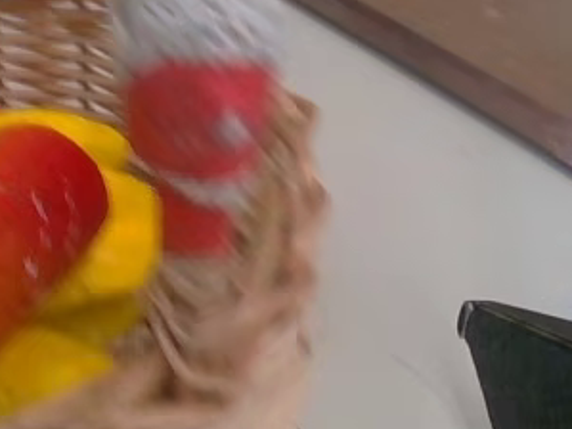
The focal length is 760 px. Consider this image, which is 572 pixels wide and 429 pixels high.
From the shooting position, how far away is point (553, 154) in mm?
437

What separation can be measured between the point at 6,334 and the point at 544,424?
0.128 metres

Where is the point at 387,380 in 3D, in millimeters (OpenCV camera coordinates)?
(35, 59, 275)

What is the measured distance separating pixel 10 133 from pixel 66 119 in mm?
39

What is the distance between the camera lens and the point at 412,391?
27.4 centimetres

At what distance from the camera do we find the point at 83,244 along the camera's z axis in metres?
0.192

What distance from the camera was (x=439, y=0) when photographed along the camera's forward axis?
47.9 centimetres

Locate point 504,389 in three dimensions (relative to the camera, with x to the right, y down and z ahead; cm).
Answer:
(2.6, 2.2, 9.6)

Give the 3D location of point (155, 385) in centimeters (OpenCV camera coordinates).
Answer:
(-2.3, 3.0, 13.0)

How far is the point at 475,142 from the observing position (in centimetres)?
43.5

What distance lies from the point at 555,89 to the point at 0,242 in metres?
0.352

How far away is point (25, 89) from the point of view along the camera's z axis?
0.263m

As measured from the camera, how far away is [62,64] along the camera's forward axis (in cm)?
26.5

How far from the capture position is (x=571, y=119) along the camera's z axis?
435 mm

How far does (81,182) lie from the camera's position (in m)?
0.193
